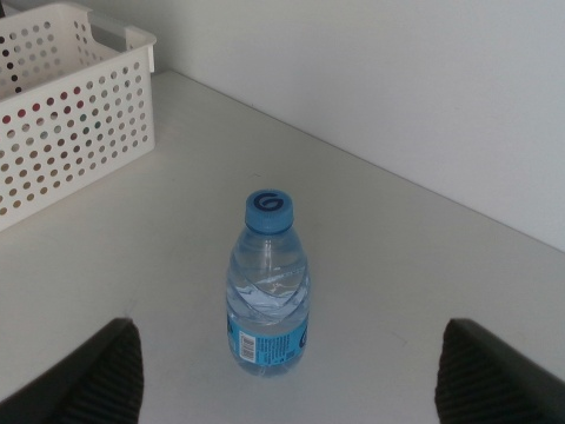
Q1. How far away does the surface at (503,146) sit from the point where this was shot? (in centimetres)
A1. 56 cm

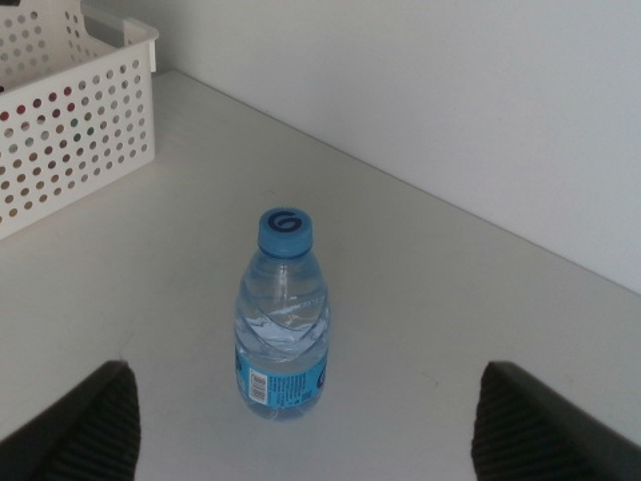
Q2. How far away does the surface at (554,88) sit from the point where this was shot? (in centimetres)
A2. 53 cm

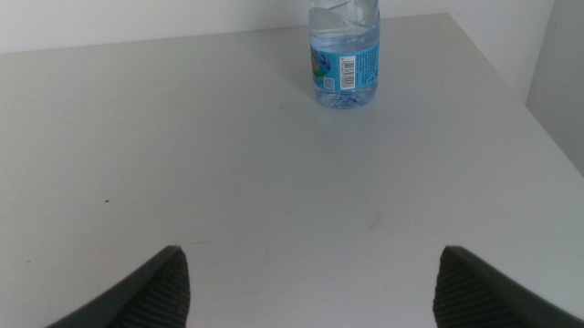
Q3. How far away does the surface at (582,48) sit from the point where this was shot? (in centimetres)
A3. 50 cm

